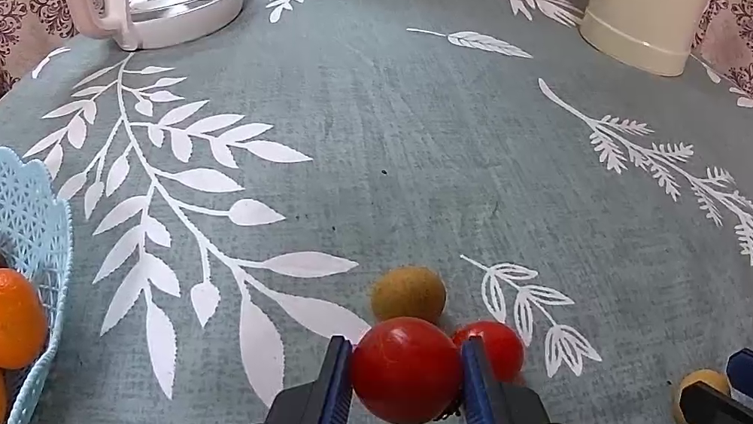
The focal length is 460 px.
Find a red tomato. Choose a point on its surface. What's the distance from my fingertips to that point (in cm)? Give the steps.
Where the fingertips would meet: pixel (402, 356), depth ~ 13.1 cm
Red tomato: pixel (405, 368), depth ~ 11.2 cm
Forward = object depth - fingertip depth = 11.2 - 13.1 = -1.9 cm
Right of the fingertips ~ 0.1 cm
Down from the fingertips ~ -0.2 cm
Straight-line distance = sqrt(forward**2 + right**2 + down**2) = sqrt((-1.9)**2 + 0.1**2 + (-0.2)**2) = 1.9 cm
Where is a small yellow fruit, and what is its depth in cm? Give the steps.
Pixel: (409, 290)
Edge pixels: (371, 292), (446, 295)
Size in pixels = sqrt((446 - 371)**2 + (295 - 292)**2) = 75 px
Real size ~ 2.9 cm
Depth = focal length * real size / size in pixels = 460 * 2.9 / 75 = 17.8 cm
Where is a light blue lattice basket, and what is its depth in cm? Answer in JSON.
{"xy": [25, 219], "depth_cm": 17.2}
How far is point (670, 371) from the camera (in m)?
0.176
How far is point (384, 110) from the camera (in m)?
0.296
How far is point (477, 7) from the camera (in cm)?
45.5
